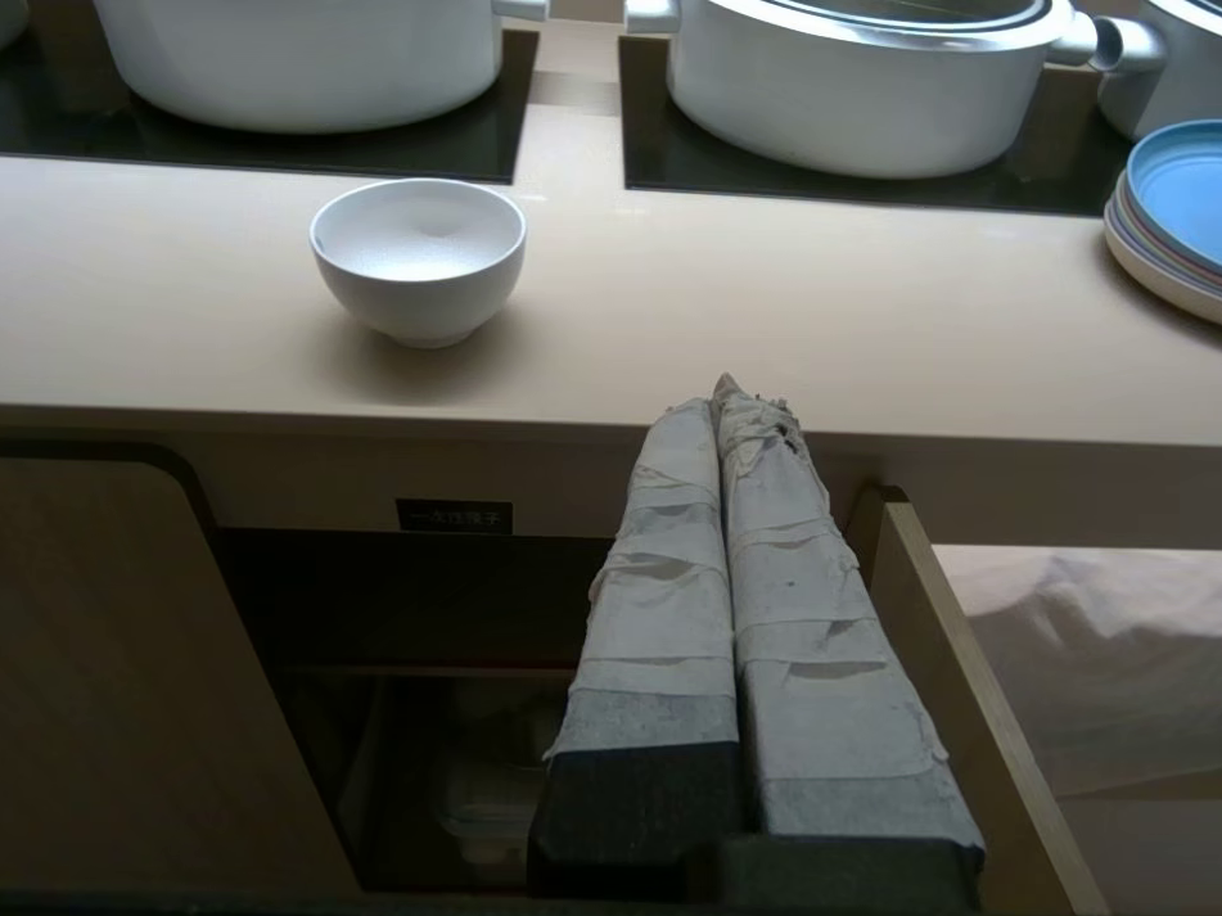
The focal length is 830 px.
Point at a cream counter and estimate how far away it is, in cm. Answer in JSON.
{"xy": [851, 335], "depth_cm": 51.8}
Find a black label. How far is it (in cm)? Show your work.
Location: (452, 518)
Opposite edges: (397, 515), (511, 518)
Size in pixels = sqrt((511 - 397)^2 + (518 - 515)^2) = 114 px
Real size ≈ 6.8 cm
Distance = focal length * real size / size in pixels = 830 * 6.8 / 114 = 49.5 cm
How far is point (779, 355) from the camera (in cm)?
49.7
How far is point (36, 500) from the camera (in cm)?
45.1
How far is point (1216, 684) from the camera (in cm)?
80.5
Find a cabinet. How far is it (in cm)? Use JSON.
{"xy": [401, 642], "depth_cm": 79.5}
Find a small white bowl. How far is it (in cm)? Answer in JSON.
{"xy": [420, 258], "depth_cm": 50.4}
